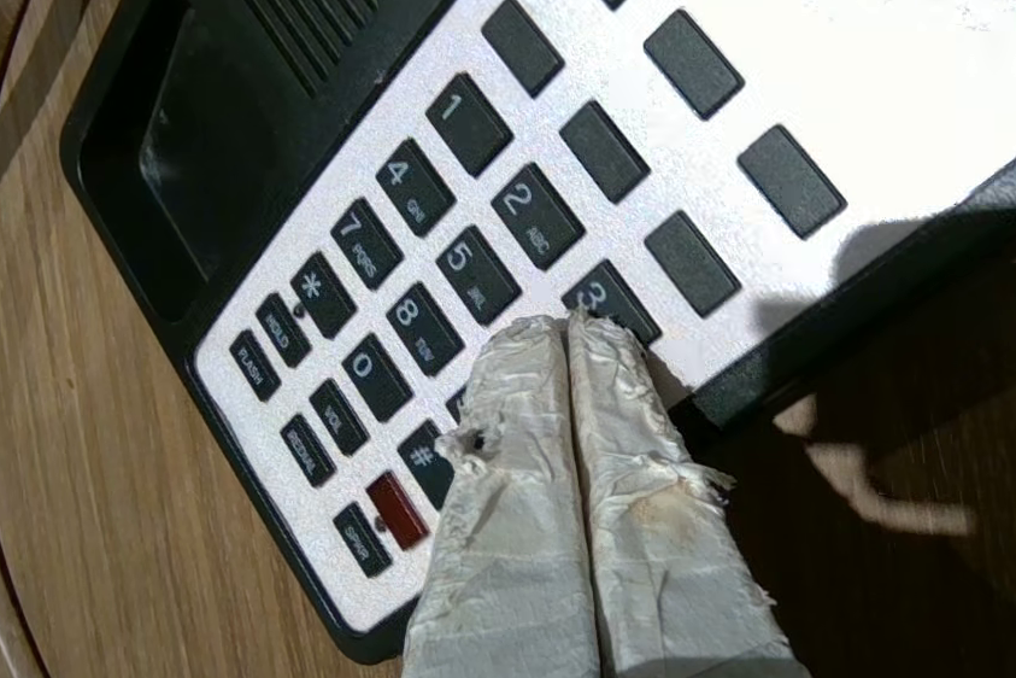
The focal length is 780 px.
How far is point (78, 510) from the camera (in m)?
0.23
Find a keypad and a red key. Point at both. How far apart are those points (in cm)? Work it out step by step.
Keypad: at (479, 278), depth ≈ 13.5 cm
Red key: at (388, 498), depth ≈ 15.2 cm
Difference across the image ≈ 4.4 cm
Depth difference = 15.2 − 13.5 = 1.7 cm
Straight-line distance = √(difference across the image² + depth difference²) = √(4.4² + 1.7²) = 4.7 cm
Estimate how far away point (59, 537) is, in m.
0.24
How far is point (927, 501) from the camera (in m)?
0.13
